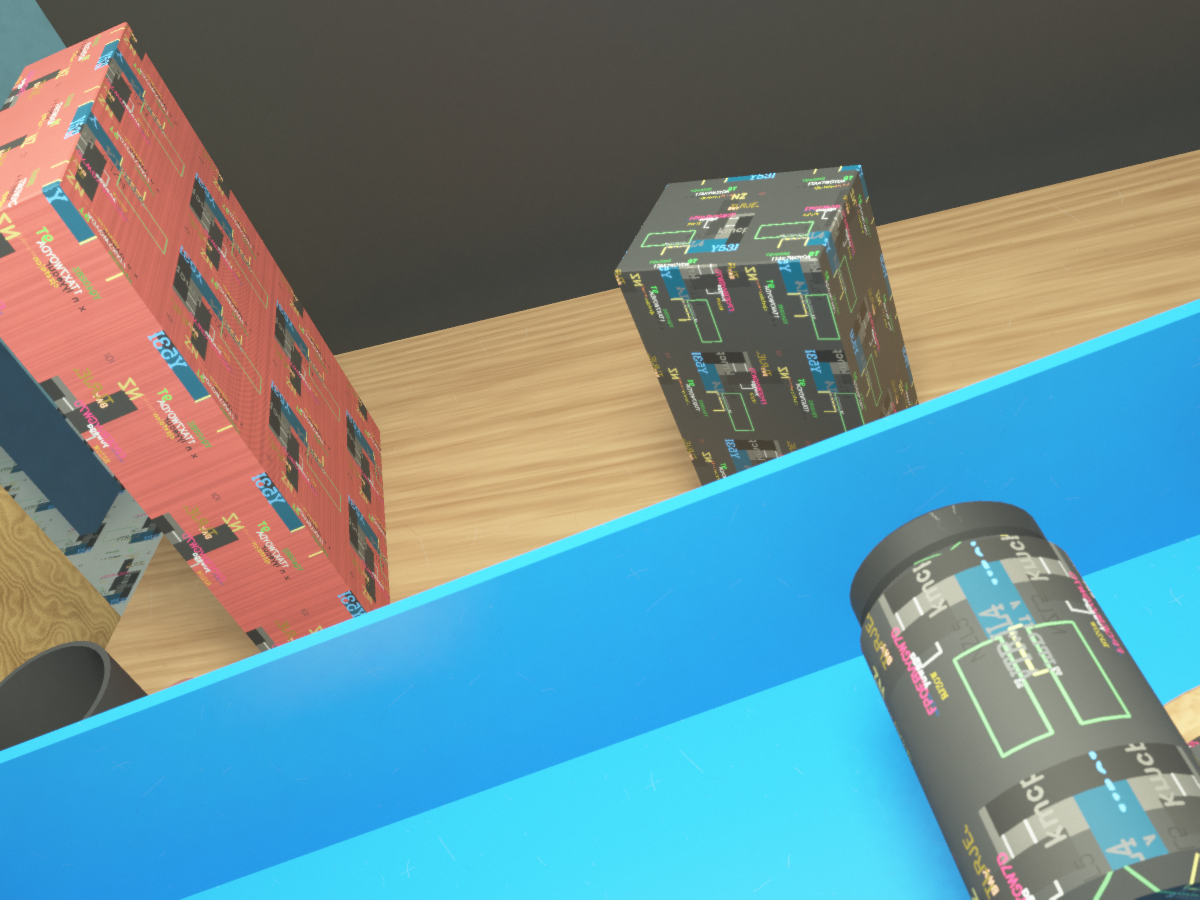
Q1. Between the box at x=766, y=314 and the jar at x=1026, y=714, what's closest to the camera?
A1. the jar

Q2. Distance from camera to the spot at pixel x=1059, y=735: does it exceed 50 centimetres? Answer yes or no.
A2. no

Q3. I'm checking: the spot at pixel x=192, y=506 further than 140 centimetres from the camera? Answer yes or no.
A3. no

Q4. Can you tell me whether the spot at pixel x=783, y=559 or the spot at pixel x=791, y=25 is closer to the camera?
A4. the spot at pixel x=783, y=559

Q5. Is the spot at pixel x=286, y=677 farther from the camera than the spot at pixel x=932, y=363, or is it the other way around?
A5. the spot at pixel x=932, y=363

